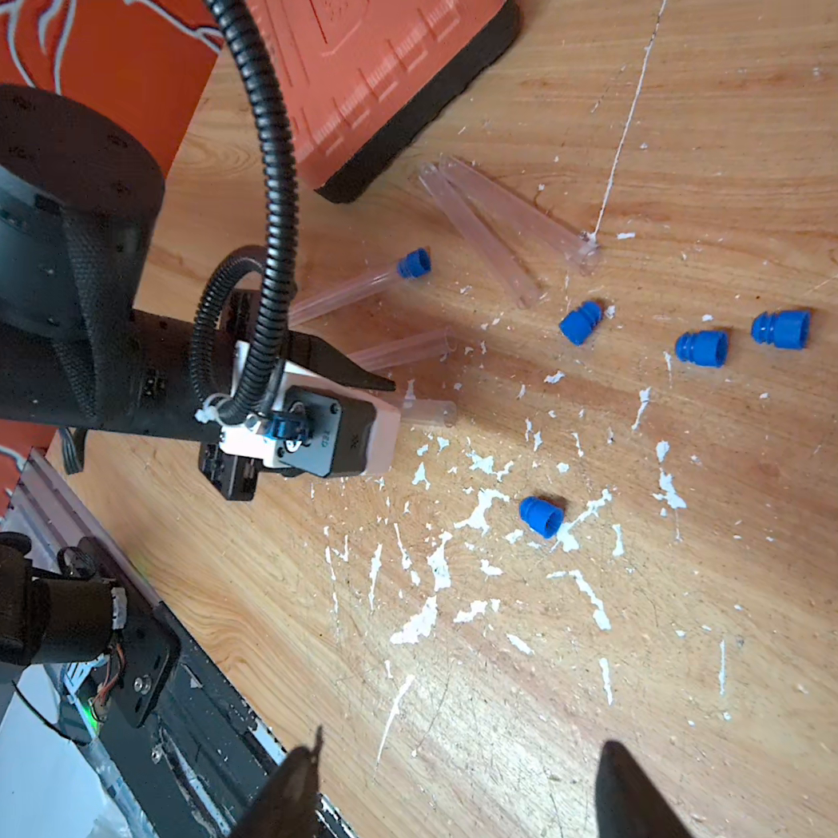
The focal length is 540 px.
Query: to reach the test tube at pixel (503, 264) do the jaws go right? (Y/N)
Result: Y
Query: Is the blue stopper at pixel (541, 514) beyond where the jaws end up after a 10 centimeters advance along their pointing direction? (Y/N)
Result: Y
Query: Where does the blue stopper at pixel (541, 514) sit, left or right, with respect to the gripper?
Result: right
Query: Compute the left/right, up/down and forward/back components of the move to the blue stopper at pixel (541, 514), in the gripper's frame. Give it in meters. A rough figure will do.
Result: right: 0.04 meters, down: 0.06 meters and forward: 0.18 meters
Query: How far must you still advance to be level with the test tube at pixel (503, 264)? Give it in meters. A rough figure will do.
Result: 0.30 meters
